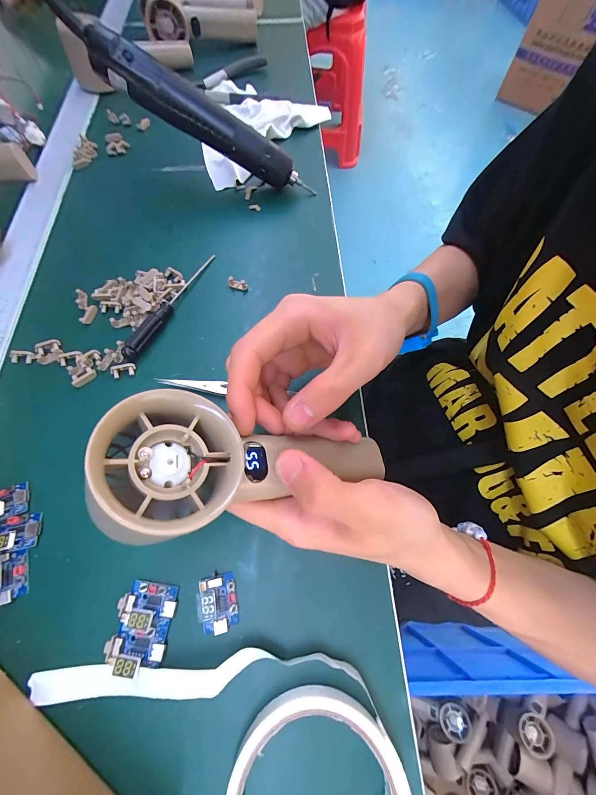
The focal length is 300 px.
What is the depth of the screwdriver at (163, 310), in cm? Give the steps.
Edges: (213, 254), (124, 358)
Physical span across the line of sight ≈ 12.5 cm
Apparent span = √((213 − 124)² + (358 − 254)²) = 137 px
Depth = focal length × physical span / apparent span = 300 × 12.5 / 137 = 27.4 cm
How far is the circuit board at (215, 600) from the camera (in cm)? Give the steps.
Edges: (216, 574), (216, 636)
Physical span across the line of sight ≈ 4.0 cm
Apparent span = 636 − 574 = 62 px
Depth = focal length × physical span / apparent span = 300 × 4.0 / 62 = 19.4 cm
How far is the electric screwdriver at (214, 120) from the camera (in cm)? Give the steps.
Edges: (84, 33), (316, 195)
Physical span across the line of sight ≈ 29.4 cm
Apparent span = √((316 − 84)² + (195 − 33)²) = 283 px
Depth = focal length × physical span / apparent span = 300 × 29.4 / 283 = 31.2 cm
